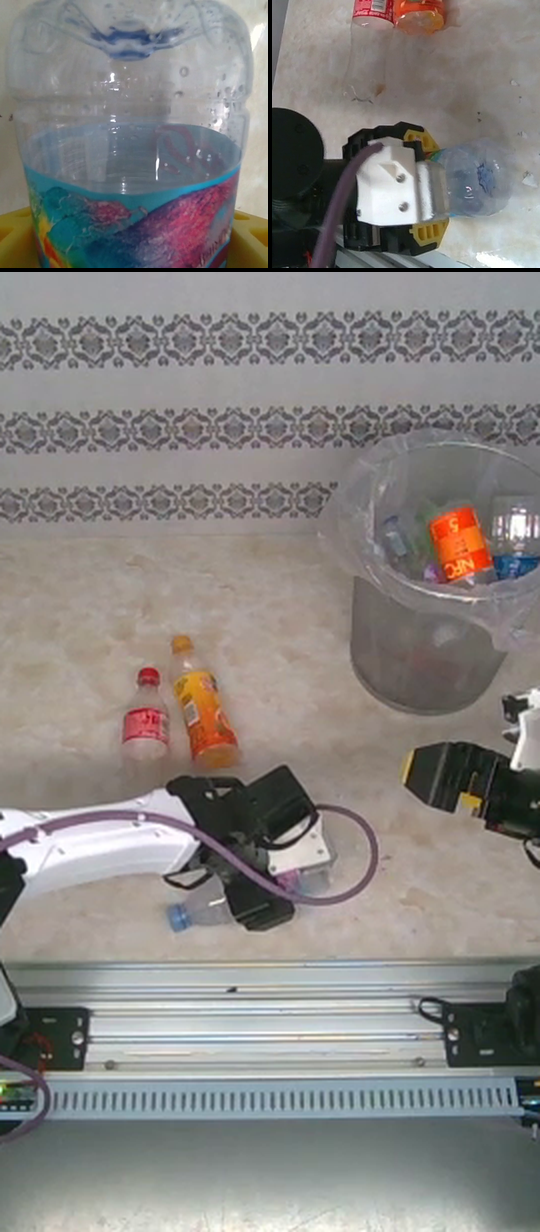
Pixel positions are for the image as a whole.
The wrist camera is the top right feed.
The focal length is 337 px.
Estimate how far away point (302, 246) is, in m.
0.546
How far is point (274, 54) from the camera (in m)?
0.857
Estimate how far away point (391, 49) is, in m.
0.498
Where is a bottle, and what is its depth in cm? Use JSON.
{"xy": [477, 180], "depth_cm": 30.7}
